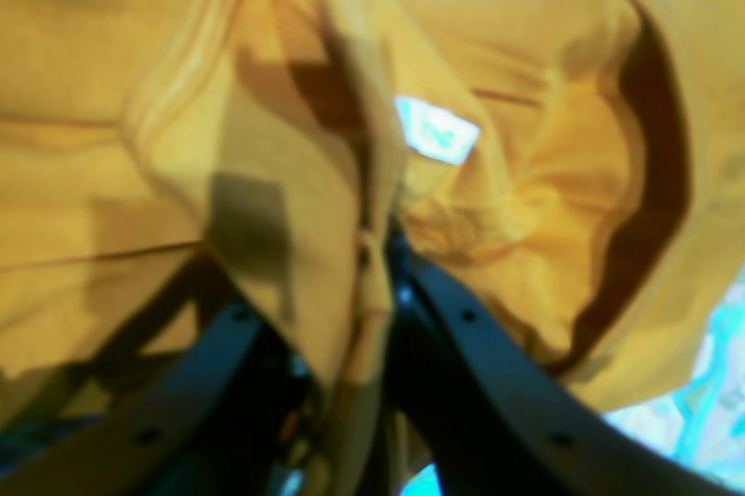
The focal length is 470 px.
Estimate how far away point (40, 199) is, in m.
0.121
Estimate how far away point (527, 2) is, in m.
0.137
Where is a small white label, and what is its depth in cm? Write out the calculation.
Location: (439, 130)
Edge pixels: (420, 152), (442, 107)
Size in pixels = sqrt((442 - 420)^2 + (152 - 107)^2) = 50 px
Physical size ≈ 1.5 cm
Depth = focal length * physical size / size in pixels = 470 * 1.5 / 50 = 14.1 cm
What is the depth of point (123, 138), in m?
0.122
